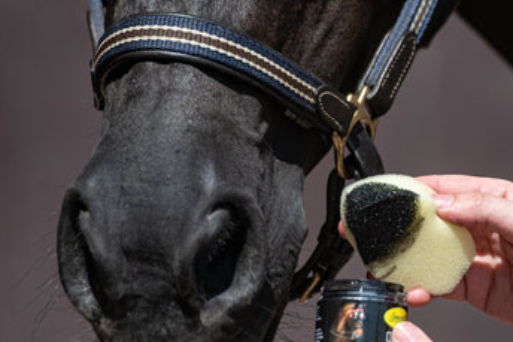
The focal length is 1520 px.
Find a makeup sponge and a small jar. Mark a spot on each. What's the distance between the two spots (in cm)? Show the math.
Makeup sponge: at (404, 233), depth ≈ 98.5 cm
Small jar: at (358, 320), depth ≈ 93.7 cm
Offset in the image plane ≈ 5.9 cm
Depth offset = 98.5 − 93.7 = 4.8 cm
Straight-line distance = √(offset in the image plane² + depth offset²) = √(5.9² + 4.8²) = 7.6 cm
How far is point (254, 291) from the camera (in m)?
0.979
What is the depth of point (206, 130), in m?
1.000
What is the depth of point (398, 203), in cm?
98.3
